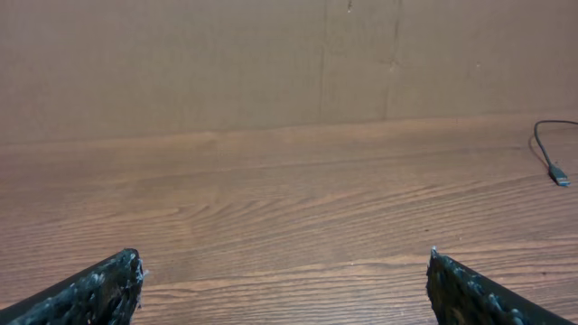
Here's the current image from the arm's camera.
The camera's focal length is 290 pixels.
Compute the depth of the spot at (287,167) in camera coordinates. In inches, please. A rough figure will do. Around 19 inches.
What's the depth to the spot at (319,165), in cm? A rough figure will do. Close to 48 centimeters.
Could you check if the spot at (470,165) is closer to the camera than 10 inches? no
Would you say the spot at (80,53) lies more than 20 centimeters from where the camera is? yes
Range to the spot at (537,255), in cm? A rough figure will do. It's about 31 centimeters away.
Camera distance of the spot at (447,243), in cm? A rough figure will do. It's 33 centimeters away.
